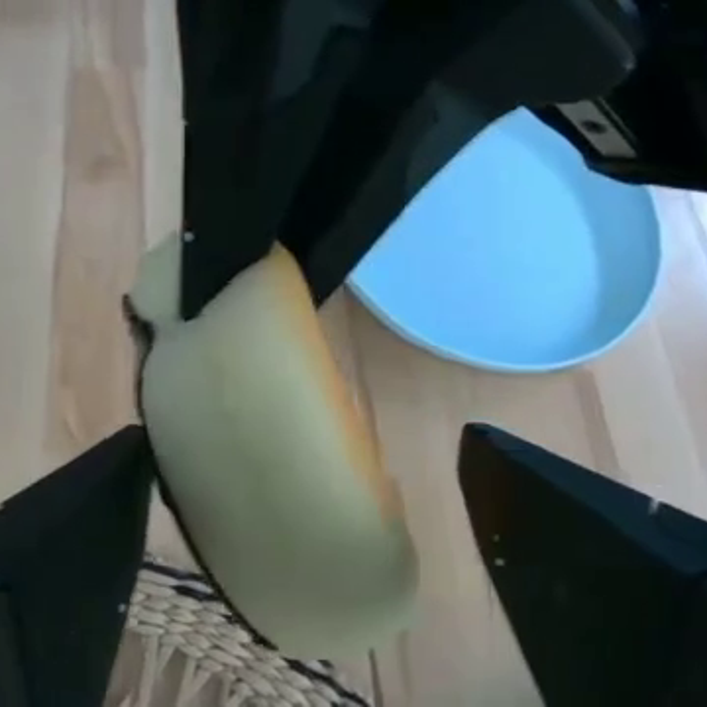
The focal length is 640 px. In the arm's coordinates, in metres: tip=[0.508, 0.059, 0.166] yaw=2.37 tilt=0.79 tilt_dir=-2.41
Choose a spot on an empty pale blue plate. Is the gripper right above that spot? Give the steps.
Empty pale blue plate: pixel (548, 256)
Where the gripper would land: (322, 457)
Gap right in the picture ≈ 0.155 m
Gap up in the picture ≈ 0.156 m
Picture right, in the arm's axes = (cos(yaw), sin(yaw)) = (cos(2.37), sin(2.37)) = (-0.717, 0.697)
Picture up, in the arm's axes = (-sin(yaw), cos(yaw)) = (-0.697, -0.717)
Move = gap right · picture right + gap up · picture up = 0.155 · (-0.717, 0.697) + 0.156 · (-0.697, -0.717) = (-0.220, -0.004) m
Goal = tip + move = (0.508, 0.059) + (-0.220, -0.004) = (0.288, 0.055) m
Distance to move = √((-0.220)² + (-0.004)²) = 0.220 m
Lined up (within 0.02 m)? 0.220 ≥ 0.02, so no
